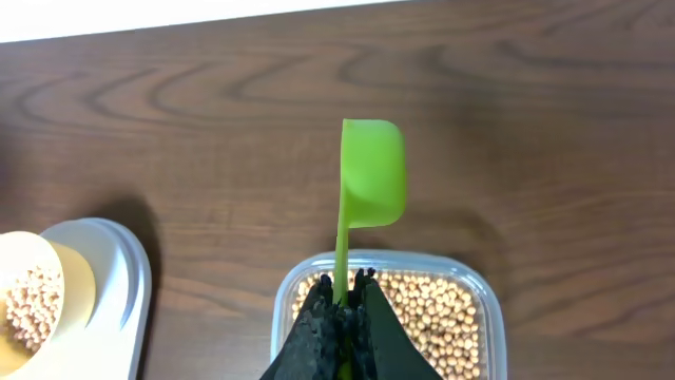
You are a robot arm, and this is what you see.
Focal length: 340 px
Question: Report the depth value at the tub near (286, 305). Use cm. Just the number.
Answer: 25.6

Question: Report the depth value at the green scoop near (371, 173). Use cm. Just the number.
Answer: 11.4

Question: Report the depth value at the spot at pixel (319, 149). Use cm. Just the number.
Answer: 36.1

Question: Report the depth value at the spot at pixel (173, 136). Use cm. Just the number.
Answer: 39.8

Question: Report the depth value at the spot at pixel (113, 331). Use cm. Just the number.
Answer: 31.3

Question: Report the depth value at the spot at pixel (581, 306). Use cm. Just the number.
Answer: 28.0

